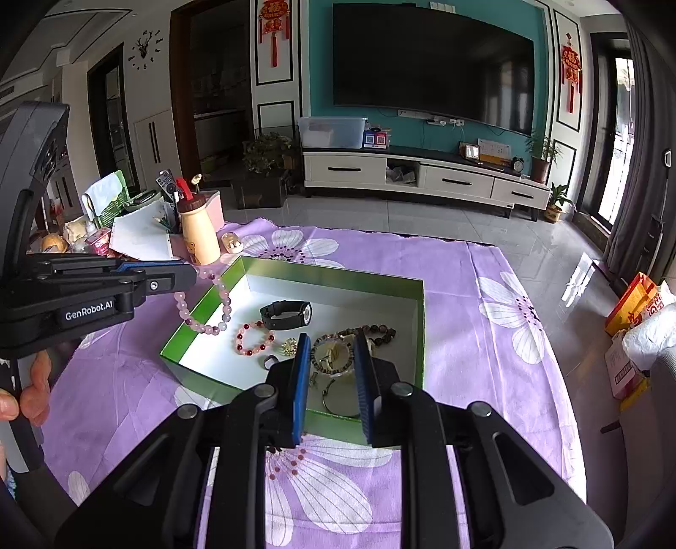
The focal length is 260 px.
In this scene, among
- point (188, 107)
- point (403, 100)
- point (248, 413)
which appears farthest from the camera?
point (188, 107)

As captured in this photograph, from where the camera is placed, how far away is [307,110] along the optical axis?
1813 mm

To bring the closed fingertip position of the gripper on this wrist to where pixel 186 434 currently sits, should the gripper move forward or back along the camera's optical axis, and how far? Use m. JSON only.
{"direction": "back", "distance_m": 0.079}

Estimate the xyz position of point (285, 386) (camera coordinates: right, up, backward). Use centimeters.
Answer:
(-1.6, -3.7, -7.9)

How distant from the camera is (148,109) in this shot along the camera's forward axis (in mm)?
1828

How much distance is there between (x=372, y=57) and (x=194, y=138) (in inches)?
79.11

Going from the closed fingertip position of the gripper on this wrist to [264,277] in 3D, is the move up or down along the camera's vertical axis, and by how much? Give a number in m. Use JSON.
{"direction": "up", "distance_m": 0.032}

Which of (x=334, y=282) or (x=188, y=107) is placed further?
(x=188, y=107)

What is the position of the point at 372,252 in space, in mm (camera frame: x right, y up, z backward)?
(80, 46, -535)

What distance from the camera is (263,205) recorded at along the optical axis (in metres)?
1.86

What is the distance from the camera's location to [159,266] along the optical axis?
141mm

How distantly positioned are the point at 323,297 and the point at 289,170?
178.9cm

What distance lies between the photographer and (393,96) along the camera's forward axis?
1.63 meters

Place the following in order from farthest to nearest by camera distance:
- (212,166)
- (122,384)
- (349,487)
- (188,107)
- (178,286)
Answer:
(212,166), (188,107), (122,384), (349,487), (178,286)

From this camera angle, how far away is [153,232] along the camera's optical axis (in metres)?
0.49

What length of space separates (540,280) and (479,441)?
65.30 inches

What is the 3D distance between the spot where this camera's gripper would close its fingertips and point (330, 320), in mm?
255

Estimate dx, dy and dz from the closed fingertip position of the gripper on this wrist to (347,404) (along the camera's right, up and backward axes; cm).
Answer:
(1.5, -11.3, -14.3)

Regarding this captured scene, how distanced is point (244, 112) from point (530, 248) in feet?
12.96

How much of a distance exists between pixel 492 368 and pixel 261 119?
7.627 feet

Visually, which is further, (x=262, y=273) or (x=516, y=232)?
(x=516, y=232)

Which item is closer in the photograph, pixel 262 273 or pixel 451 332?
pixel 451 332

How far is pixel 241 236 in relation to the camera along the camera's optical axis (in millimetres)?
599

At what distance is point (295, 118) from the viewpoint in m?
1.86

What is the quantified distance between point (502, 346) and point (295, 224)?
1.49m

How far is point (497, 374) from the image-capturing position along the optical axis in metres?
0.29

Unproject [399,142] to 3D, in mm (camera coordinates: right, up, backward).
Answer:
(535, 1089, -1891)
